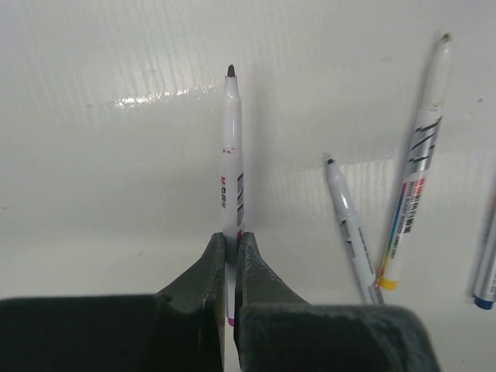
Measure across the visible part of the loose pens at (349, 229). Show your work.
Physical size ≈ 1.1 cm
Endpoints: (341, 232), (360, 226)
Size in the image = √((360 − 341)² + (232 − 226)²) = 20 px
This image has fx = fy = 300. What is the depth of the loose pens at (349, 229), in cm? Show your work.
Depth = focal length × physical size / size in the image = 300 × 1.1 / 20 = 16.5 cm
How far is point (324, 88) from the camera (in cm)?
13.8
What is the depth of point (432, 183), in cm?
15.2
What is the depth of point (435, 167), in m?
0.15
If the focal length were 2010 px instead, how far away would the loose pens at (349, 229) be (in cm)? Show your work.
Depth = focal length × physical size / size in the image = 2010 × 1.1 / 20 = 110.5 cm
